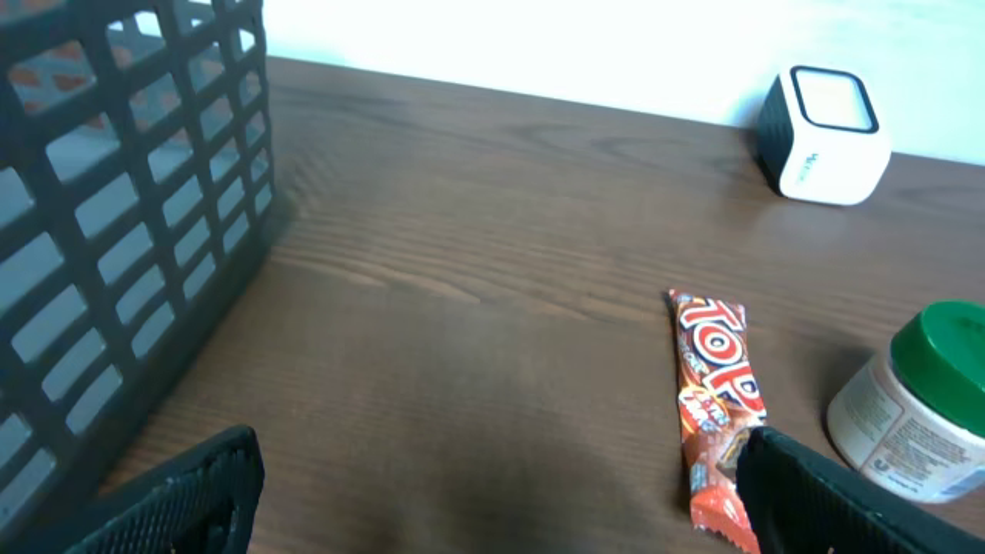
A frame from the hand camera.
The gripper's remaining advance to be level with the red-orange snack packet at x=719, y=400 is 5.6 in.
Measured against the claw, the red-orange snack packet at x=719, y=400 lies right.
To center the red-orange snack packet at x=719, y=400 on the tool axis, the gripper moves 4.8 in right and 4.2 in down.
